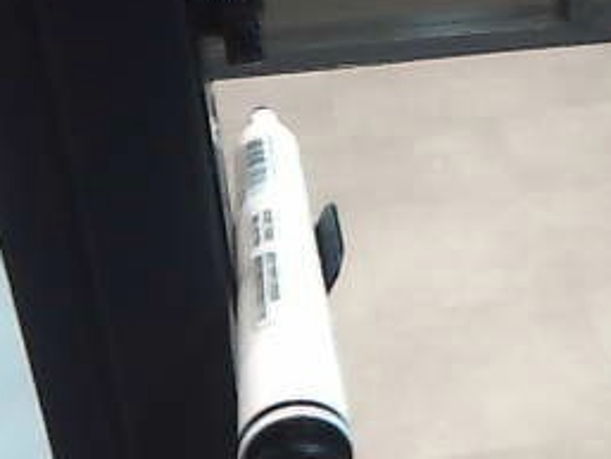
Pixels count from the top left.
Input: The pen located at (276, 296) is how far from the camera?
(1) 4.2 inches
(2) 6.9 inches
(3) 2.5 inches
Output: 2
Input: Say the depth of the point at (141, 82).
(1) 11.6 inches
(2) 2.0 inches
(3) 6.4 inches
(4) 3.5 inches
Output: 3
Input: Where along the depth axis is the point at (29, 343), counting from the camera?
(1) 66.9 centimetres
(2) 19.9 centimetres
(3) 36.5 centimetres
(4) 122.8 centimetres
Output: 2
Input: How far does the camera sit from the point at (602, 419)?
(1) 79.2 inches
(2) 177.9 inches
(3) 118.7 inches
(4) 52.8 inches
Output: 4
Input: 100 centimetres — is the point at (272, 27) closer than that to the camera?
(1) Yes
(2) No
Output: 2
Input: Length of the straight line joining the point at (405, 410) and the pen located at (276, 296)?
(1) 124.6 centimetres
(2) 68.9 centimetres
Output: 1
